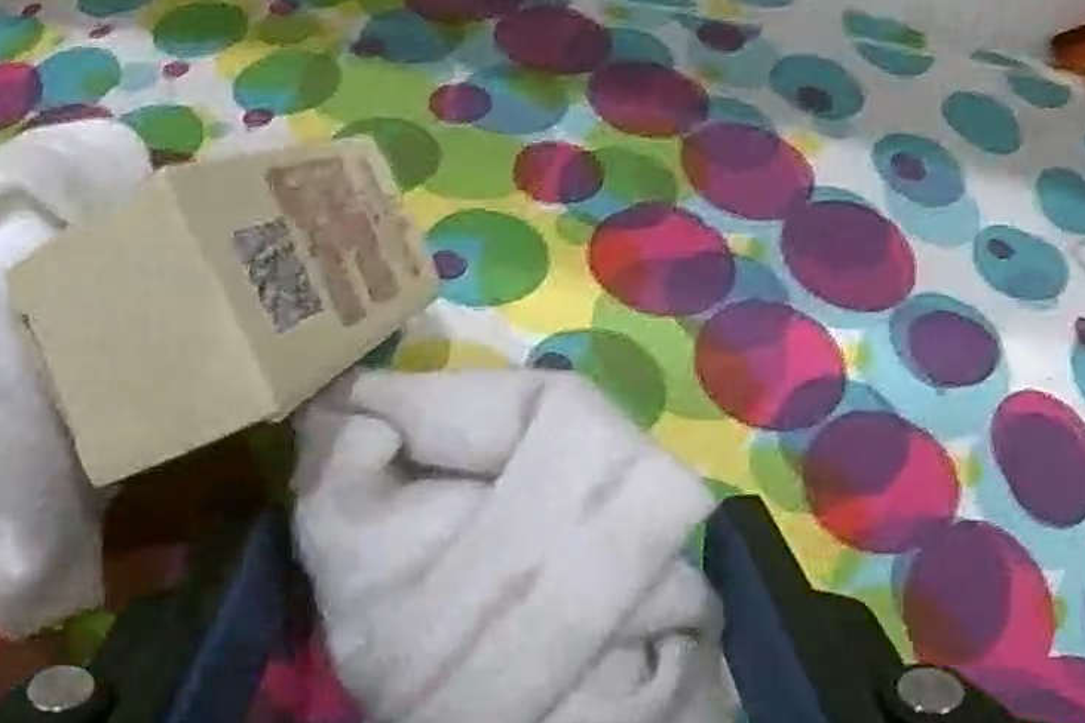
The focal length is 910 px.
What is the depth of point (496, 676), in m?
0.095
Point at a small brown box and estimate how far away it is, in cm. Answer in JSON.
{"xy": [192, 315], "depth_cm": 9.1}
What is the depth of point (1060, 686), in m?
0.116
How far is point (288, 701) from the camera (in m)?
0.116
